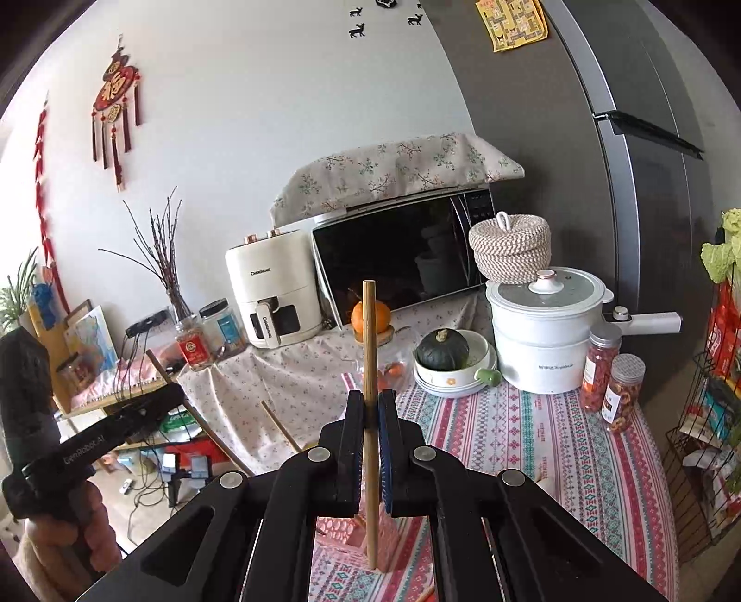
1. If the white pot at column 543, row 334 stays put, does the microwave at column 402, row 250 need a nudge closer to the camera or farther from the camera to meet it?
closer
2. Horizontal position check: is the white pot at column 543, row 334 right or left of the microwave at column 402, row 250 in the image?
right
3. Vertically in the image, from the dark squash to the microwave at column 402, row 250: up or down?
up
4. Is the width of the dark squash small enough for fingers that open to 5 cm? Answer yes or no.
No.
